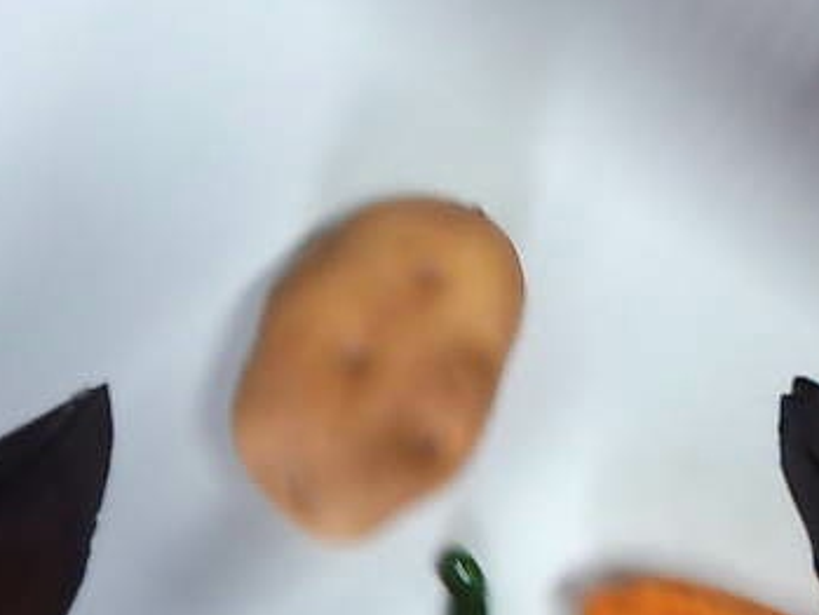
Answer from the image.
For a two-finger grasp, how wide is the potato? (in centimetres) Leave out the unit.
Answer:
6.4
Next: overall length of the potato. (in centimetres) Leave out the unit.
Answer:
9.0
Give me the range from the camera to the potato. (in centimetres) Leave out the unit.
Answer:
25.9
